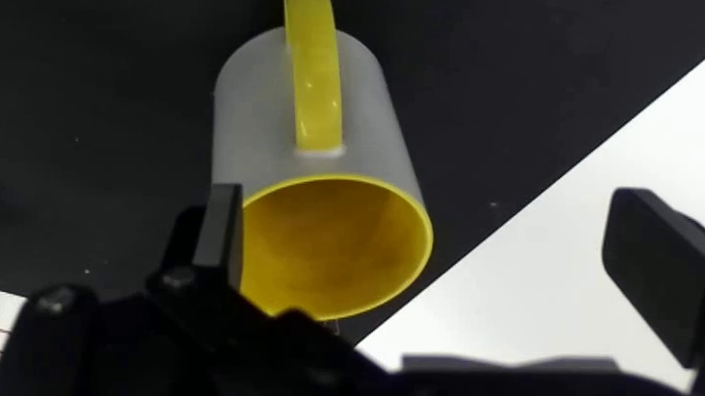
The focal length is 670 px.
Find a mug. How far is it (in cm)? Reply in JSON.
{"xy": [310, 146], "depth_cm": 22.2}
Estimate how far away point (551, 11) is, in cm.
29.5
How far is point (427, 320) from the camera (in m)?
0.453
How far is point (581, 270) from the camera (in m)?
0.426
